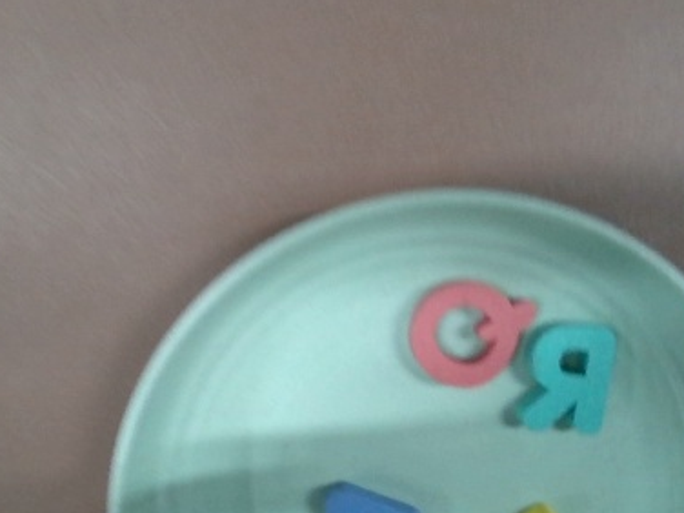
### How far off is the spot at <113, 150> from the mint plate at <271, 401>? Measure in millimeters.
91 mm

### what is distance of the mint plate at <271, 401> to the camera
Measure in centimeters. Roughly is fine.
22 cm

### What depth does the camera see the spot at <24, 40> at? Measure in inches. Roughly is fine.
8 in

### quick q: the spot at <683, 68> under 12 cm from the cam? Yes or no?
no

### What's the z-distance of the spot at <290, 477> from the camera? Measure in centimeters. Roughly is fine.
22 cm

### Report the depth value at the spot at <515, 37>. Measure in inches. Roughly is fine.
9 in

